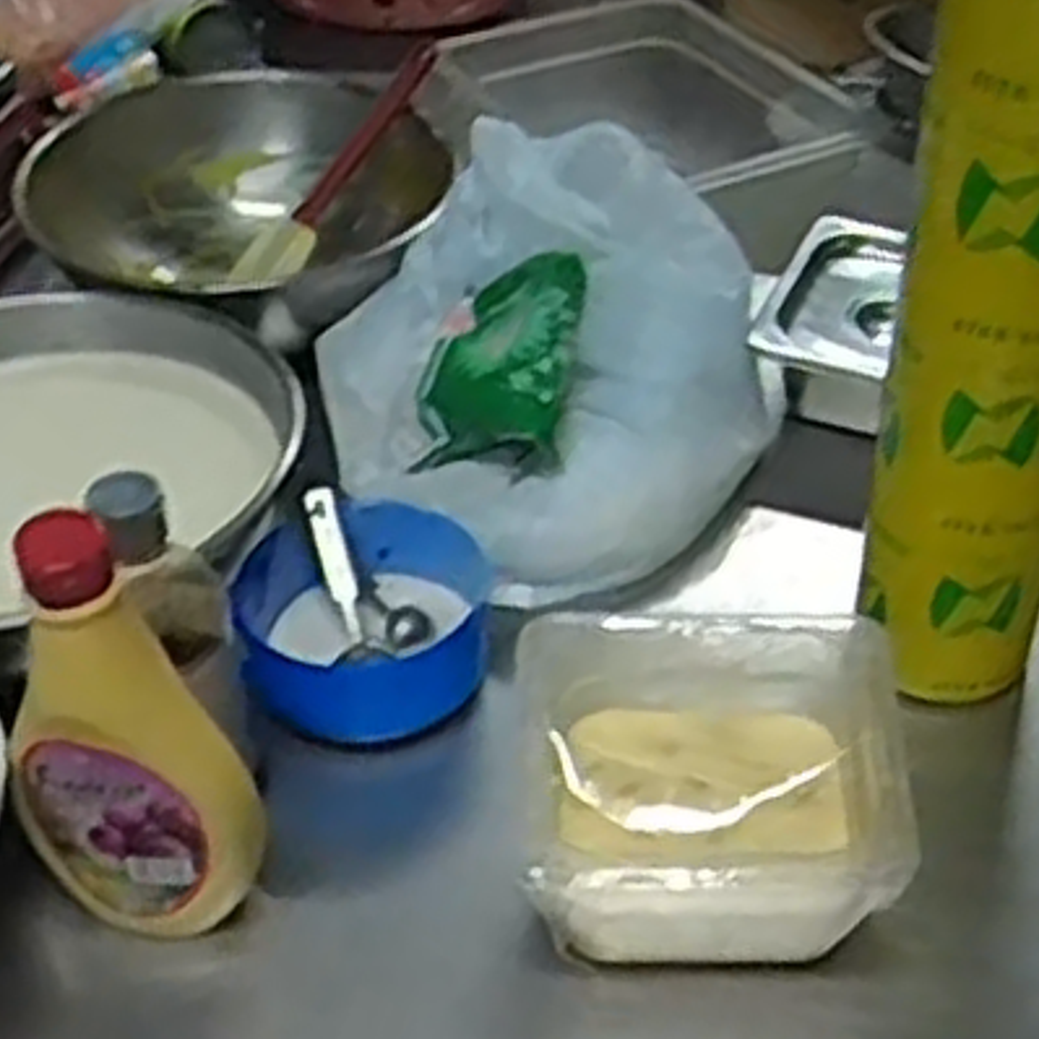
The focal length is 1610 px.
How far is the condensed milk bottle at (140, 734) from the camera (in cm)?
68.9
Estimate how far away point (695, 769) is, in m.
0.706
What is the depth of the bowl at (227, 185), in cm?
110.4
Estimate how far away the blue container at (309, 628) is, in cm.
85.8
